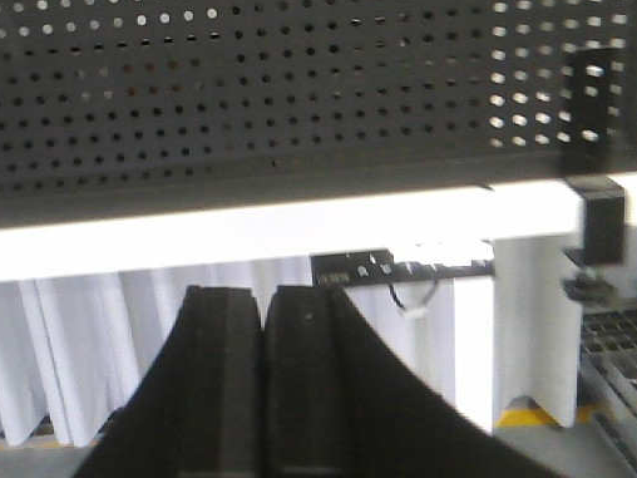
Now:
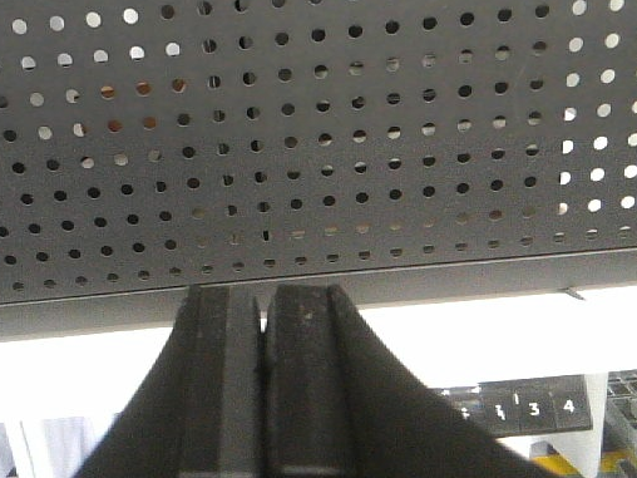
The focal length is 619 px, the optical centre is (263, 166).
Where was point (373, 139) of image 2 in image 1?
[342, 74]
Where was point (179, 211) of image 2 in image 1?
[210, 129]
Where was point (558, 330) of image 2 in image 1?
[472, 208]
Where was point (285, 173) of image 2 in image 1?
[283, 101]
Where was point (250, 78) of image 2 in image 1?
[258, 34]
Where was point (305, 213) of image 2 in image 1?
[297, 130]
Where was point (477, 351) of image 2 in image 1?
[416, 223]
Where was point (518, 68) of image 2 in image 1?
[439, 25]
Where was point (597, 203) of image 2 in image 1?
[498, 121]
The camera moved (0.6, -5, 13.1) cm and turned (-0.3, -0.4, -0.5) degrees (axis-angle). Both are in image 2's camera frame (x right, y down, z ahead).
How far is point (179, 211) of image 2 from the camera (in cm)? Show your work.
Same point in image 1: (210, 129)
Lens distortion: small
With the camera's turn undone = (210, 129) rotated by (0.3, 0.4, 0.5) degrees = (215, 125)
Parallax in y = 125 - 211 = -86 px
Pixels from centre = 125 - 166 = -41 px
Depth = (focal length × move down - pixels from centre × move ahead) / parallax = (619 × (-5) - (-41) × 13.1) / (-86) = (-3095 - (-537.1)) / (-86) = -2557.9 / (-86) = 29.7 cm
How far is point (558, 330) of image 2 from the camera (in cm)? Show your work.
Same point in image 1: (472, 208)
Lens distortion: small
With the camera's turn undone = (472, 208) rotated by (0.3, 0.4, 0.5) degrees = (476, 207)
Parallax in y = 207 - 330 = -123 px
Pixels from centre = 207 - 166 = 41 px
Depth = (focal length × move down - pixels from centre × move ahead) / parallax = (619 × (-5) - 41 × 13.1) / (-123) = (-3095 - 537.1) / (-123) = -3632.1 / (-123) = 29.5 cm
